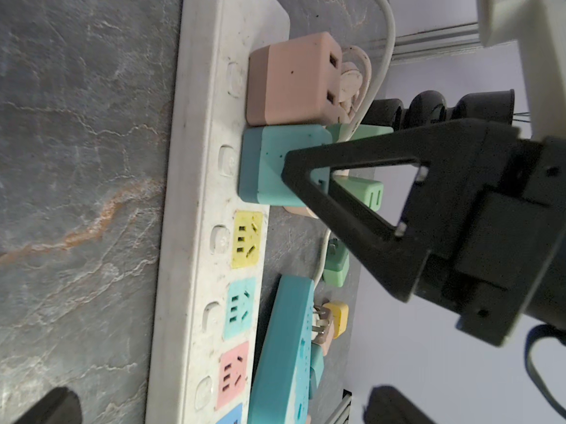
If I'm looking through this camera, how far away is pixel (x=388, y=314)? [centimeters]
approx. 72.6 cm
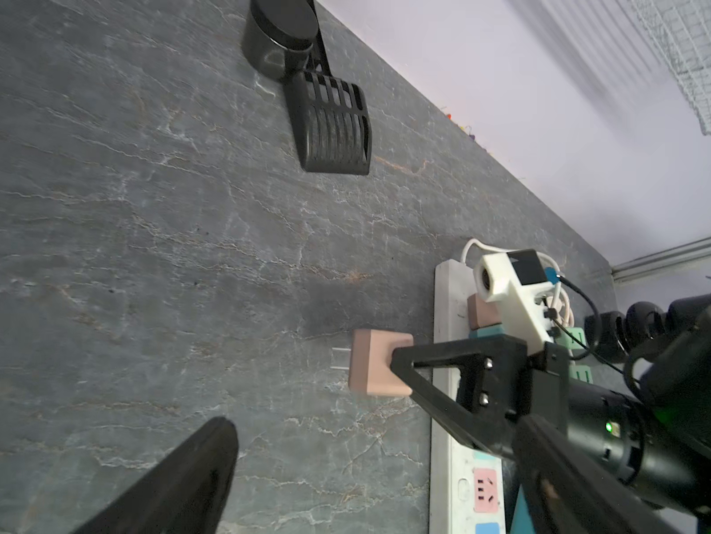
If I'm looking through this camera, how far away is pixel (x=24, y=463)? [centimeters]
approx. 17.9 cm
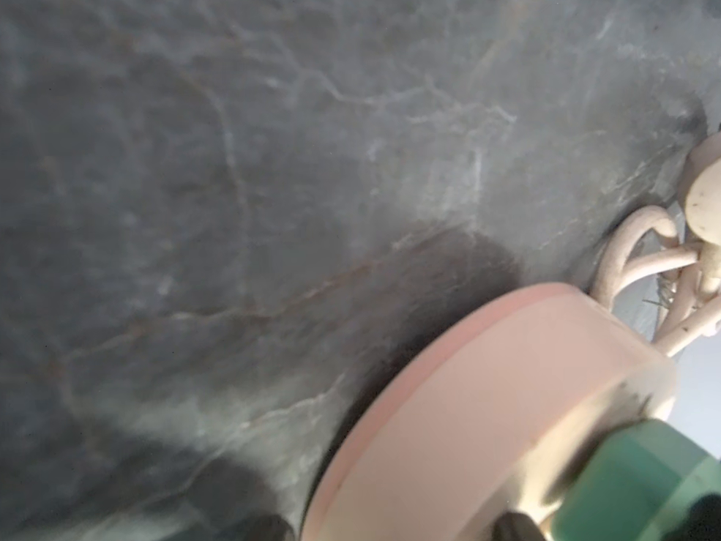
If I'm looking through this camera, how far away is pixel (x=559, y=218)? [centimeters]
approx. 12.7 cm
